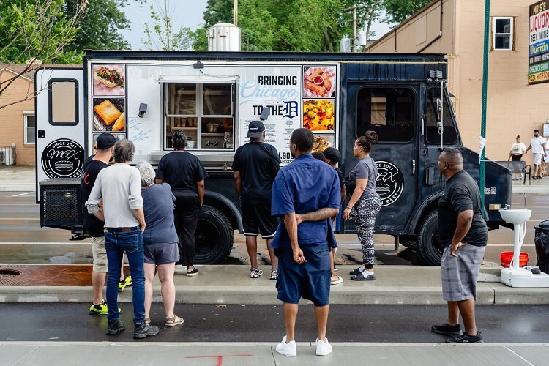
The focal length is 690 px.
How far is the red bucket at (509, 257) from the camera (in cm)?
885.9
